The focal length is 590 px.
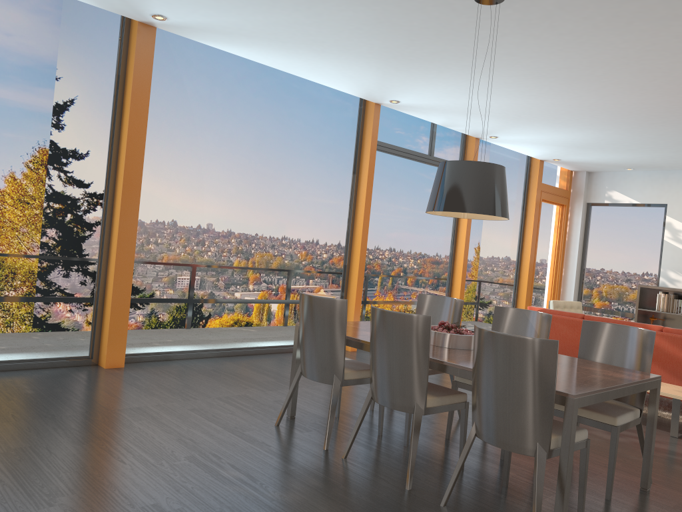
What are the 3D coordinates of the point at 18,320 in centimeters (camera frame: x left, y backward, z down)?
(273, -500, 59)

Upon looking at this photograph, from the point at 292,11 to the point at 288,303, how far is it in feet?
11.1

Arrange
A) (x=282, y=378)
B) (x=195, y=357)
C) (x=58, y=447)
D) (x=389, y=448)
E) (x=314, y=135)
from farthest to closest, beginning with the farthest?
(x=314, y=135)
(x=195, y=357)
(x=282, y=378)
(x=389, y=448)
(x=58, y=447)

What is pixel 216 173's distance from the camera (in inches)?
244

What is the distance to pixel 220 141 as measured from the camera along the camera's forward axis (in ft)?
20.3

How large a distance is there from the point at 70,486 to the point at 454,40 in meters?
4.29

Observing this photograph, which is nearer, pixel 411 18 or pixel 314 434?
pixel 314 434

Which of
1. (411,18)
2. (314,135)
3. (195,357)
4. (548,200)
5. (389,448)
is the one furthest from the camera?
(548,200)

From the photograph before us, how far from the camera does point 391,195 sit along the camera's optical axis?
8.06m

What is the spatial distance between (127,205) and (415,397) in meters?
3.33

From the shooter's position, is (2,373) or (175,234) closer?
(2,373)

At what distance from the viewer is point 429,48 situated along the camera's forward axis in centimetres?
528

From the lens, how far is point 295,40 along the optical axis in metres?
5.41

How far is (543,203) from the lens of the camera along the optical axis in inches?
421

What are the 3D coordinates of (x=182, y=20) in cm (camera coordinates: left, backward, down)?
(139, -518, -202)

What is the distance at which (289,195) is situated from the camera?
22.5ft

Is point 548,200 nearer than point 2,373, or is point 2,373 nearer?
point 2,373

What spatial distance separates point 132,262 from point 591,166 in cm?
823

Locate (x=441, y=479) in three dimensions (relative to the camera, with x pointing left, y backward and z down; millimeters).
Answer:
(-591, -3481, 1347)

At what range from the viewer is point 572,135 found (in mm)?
8181

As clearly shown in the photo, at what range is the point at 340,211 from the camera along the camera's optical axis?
743cm

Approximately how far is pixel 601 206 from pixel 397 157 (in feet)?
16.4

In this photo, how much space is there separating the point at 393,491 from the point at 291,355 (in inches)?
146
